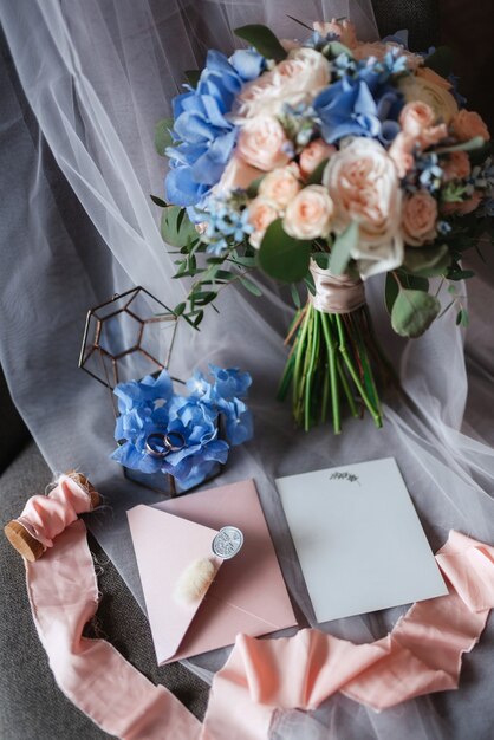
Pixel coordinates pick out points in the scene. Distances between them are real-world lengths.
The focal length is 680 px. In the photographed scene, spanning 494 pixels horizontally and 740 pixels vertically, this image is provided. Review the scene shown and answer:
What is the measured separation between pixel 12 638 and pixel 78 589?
10 cm

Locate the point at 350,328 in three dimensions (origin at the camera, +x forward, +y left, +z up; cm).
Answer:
(98, -15, 6)

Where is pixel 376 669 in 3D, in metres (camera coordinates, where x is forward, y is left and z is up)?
(0.80, -0.15, -0.35)

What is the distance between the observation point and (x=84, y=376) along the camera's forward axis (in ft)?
3.65

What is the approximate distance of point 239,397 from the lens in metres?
1.01

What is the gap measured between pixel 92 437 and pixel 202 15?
625mm

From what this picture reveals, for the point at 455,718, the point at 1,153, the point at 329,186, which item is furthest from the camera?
the point at 1,153

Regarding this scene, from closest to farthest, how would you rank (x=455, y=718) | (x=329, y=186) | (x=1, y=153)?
(x=329, y=186), (x=455, y=718), (x=1, y=153)

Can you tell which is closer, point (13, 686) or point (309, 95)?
point (309, 95)

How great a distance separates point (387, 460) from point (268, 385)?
235mm

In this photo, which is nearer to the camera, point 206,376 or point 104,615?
point 104,615

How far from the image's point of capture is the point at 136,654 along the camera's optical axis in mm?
850

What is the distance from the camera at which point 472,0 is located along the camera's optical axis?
3.49ft

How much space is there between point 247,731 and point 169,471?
34 centimetres

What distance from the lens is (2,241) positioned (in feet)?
3.19

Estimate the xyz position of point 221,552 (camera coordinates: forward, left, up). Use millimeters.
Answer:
(904, 34, -243)

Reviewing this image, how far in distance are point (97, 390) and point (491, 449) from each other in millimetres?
617

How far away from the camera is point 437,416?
3.39 ft

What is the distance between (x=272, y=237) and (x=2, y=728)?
0.65 meters

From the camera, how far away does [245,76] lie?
71cm

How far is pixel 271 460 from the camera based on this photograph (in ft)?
3.43

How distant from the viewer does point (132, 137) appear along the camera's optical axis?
92 centimetres
